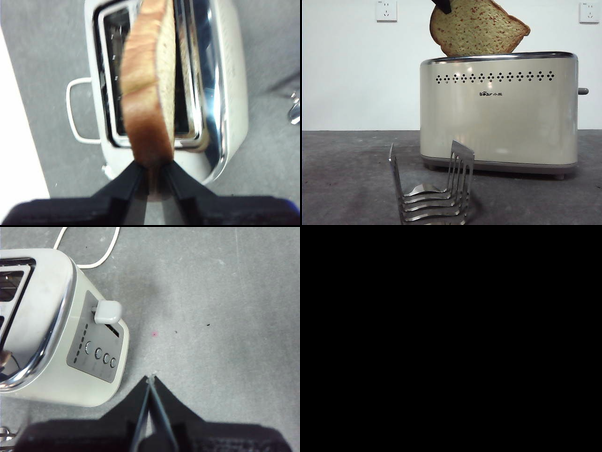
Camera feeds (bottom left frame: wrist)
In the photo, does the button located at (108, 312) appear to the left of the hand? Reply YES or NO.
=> YES
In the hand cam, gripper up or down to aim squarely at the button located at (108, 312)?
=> Shift up.
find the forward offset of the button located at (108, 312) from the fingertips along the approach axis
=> About 0.114m.
